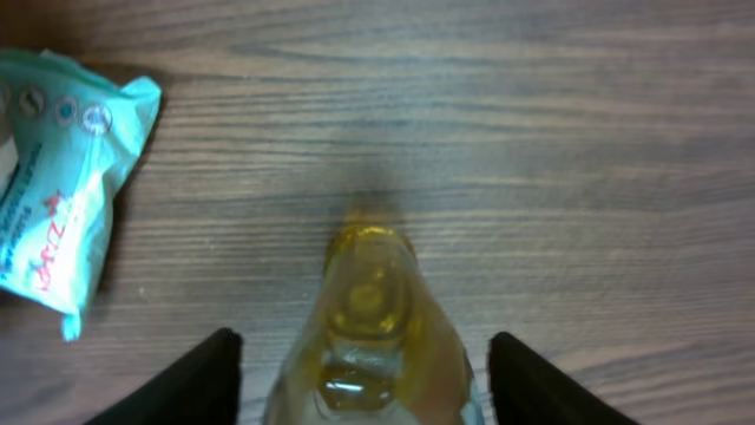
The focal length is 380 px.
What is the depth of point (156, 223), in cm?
19.1
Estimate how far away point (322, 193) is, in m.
0.192
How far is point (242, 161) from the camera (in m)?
0.189
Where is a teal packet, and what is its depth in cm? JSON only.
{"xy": [83, 118], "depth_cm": 16.0}
